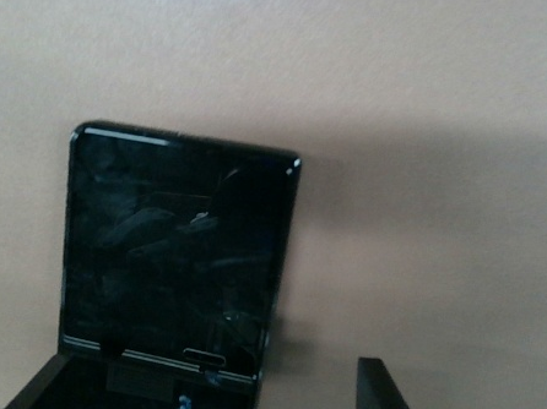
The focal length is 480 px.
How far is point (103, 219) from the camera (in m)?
0.15
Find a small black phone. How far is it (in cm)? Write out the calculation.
Position in the image: (178, 222)
Edge pixels: (62, 303), (270, 318)
Apparent span = sqrt((270 - 62)**2 + (318 - 303)**2) = 209 px
Real span ~ 7.0 cm
Distance from the camera = focal length * real span / apparent span = 480 * 7.0 / 209 = 16.1 cm
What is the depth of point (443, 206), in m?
0.15
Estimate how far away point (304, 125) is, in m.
0.15
